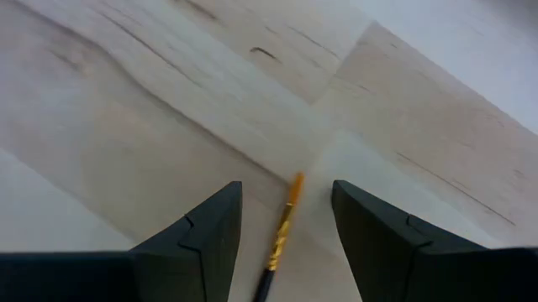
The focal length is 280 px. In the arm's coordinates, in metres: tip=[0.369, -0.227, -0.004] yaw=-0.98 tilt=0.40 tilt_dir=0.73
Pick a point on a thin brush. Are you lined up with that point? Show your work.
Thin brush: at (282, 235)
Where the gripper would land: (293, 194)
Error right in the image ≈ -0.005 m
Error up in the image ≈ -0.016 m
Image right, in the arm's axes = (cos(yaw), sin(yaw)) = (cos(-0.98), sin(-0.98)) = (0.557, -0.830)
Image up, in the arm's axes = (-sin(yaw), cos(yaw)) = (0.830, 0.557)
Move = error right × image right + error up × image up = -0.005 × (0.557, -0.830) + (-0.016) × (0.830, 0.557) = (-0.016, -0.005) m
Goal = tip + move = (0.369, -0.227) + (-0.016, -0.005) = (0.353, -0.232) m
Distance to move = √((-0.016)² + (-0.005)²) = 0.017 m
Lined up (within 0.02 m)? 0.017 < 0.02, so yes
